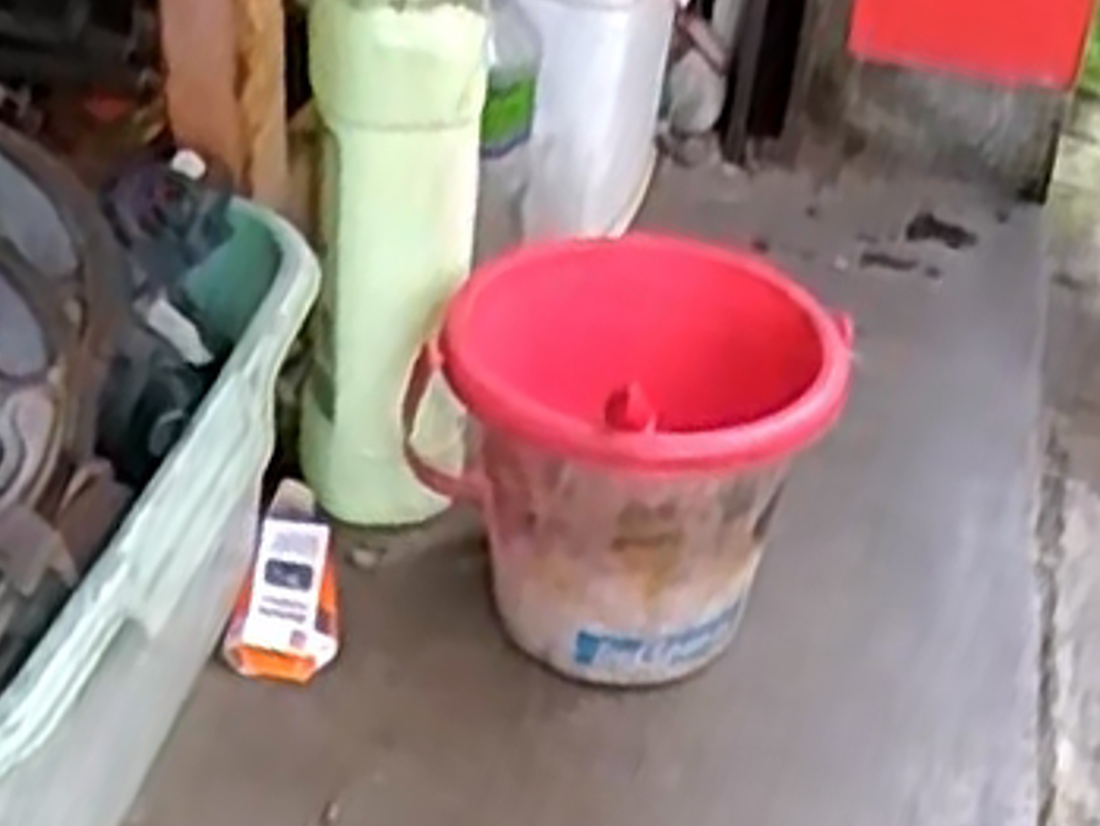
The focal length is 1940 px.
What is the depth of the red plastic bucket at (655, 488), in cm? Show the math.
Edges: (627, 232), (627, 686)
Actual span ≈ 17.5 cm
Span in the image = 686 - 232 = 454 px
Depth = focal length · actual span / span in the image = 1940 · 17.5 / 454 = 74.8 cm
